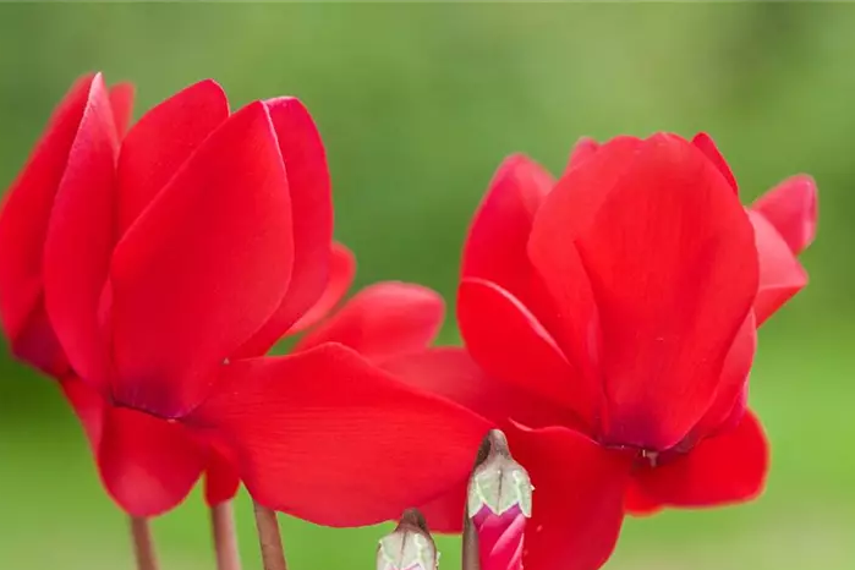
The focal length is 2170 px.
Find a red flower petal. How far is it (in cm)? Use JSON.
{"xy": [667, 288], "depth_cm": 26.5}
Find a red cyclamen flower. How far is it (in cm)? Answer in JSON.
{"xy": [207, 306], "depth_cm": 26.9}
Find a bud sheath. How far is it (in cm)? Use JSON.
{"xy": [499, 547], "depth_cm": 25.6}
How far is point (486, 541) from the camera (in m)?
0.257
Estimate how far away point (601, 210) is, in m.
0.263
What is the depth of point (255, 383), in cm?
26.8
